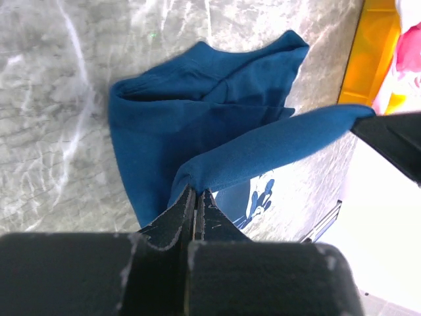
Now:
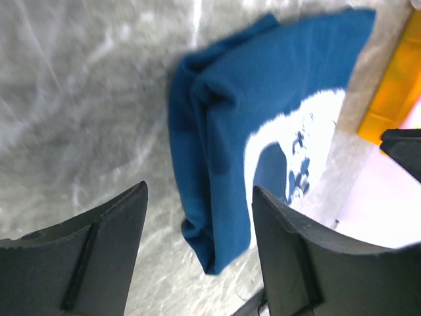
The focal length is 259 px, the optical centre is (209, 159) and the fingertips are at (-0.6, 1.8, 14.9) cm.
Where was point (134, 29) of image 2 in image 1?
[4, 74]
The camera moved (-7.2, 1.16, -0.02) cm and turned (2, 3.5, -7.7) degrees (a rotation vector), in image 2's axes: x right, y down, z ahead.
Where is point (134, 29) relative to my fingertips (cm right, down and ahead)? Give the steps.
In image 1: (4, 74)
Lens distortion: small
Corrected for the turn = (4, 74) rotated by (-2, -3.5, 7.7) degrees = (-7, 51)
Disparity in x = -7 − 134 = -141 px
Pixels from centre = -7 − 209 = -216 px
Depth = (focal length × move right − pixels from centre × move ahead) ÷ disparity = (259 × (-7.2) − (-216) × (-0.02)) ÷ (-141) = (-1864.8 − 4.32) ÷ (-141) = -1869.12 ÷ (-141) = 13.3 cm
Right of the camera = (x − centre x) × depth ÷ focal length = (134 − 209) × 13.3 ÷ 259 = -3.9 cm
Down from the camera = (y − centre y) × depth ÷ focal length = (29 − 159) × 13.3 ÷ 259 = -6.7 cm
From the fingertips = (right, down, depth) − fingertips = (-3.9, -6.7, 13.3) − (-0.6, 1.8, 14.9) = (-3.3, -8.5, -1.6) cm
Between the fingers? no
